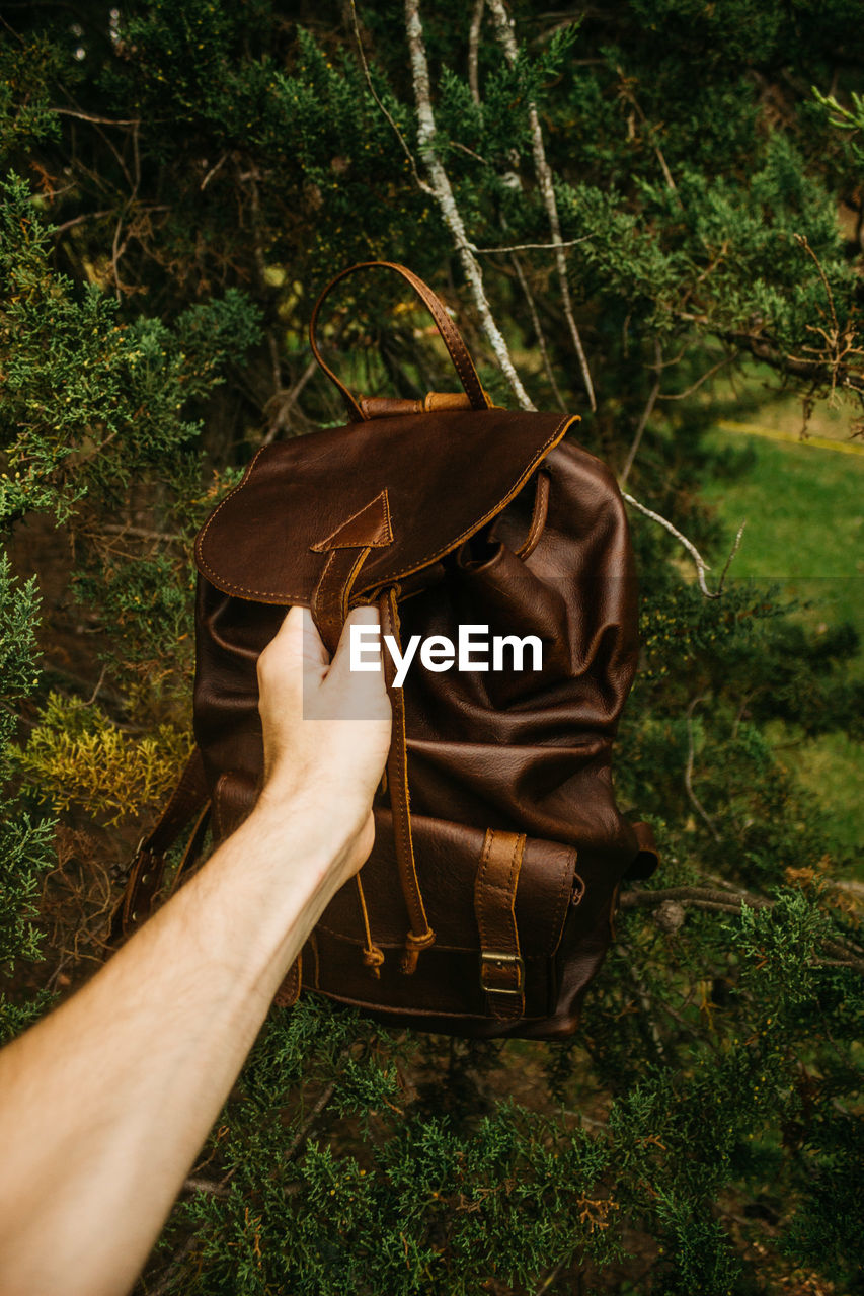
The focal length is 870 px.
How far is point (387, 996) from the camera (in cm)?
56.7
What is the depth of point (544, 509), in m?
0.550
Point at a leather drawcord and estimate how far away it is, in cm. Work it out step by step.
Pixel: (400, 801)
Opposite edges: (387, 591), (415, 967)
Span in the image = sqrt((415 - 387)^2 + (967 - 591)^2) = 377 px
Actual span ≈ 21.7 cm
Distance from the camera = focal length * actual span / span in the image = 870 * 21.7 / 377 = 50.1 cm
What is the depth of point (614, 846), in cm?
55.7
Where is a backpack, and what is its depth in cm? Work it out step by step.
Pixel: (466, 735)
Opposite edges: (388, 262), (472, 1033)
Span in the image = sqrt((472 - 388)^2 + (1033 - 262)^2) = 776 px
Actual span ≈ 48.5 cm
Distance from the camera = focal length * actual span / span in the image = 870 * 48.5 / 776 = 54.4 cm
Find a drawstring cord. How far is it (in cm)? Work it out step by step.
Pixel: (370, 945)
Opposite edges: (356, 874), (377, 976)
Span in the image = sqrt((377 - 356)^2 + (976 - 874)^2) = 104 px
Actual span ≈ 6.4 cm
Distance from the camera = focal length * actual span / span in the image = 870 * 6.4 / 104 = 53.5 cm
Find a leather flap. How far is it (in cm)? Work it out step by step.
Pixel: (369, 498)
Opposite edges: (198, 560), (576, 420)
Span in the image = sqrt((576 - 198)^2 + (560 - 420)^2) = 403 px
Actual span ≈ 25.1 cm
Distance from the camera = focal length * actual span / span in the image = 870 * 25.1 / 403 = 54.2 cm
